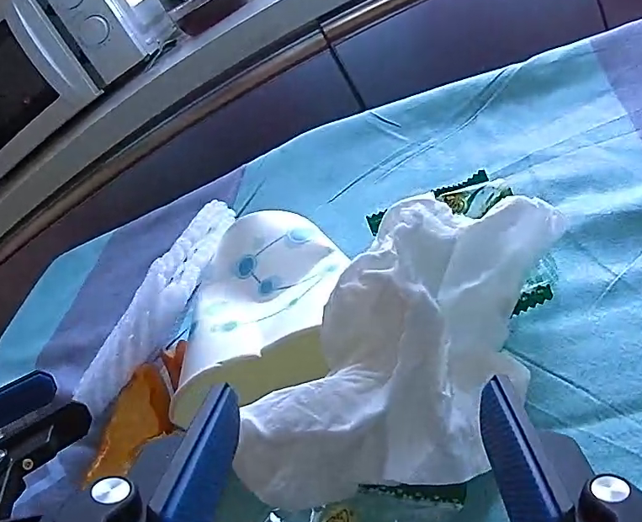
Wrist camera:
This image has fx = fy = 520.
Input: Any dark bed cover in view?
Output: No
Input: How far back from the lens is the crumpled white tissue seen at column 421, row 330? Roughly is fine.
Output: 14 cm
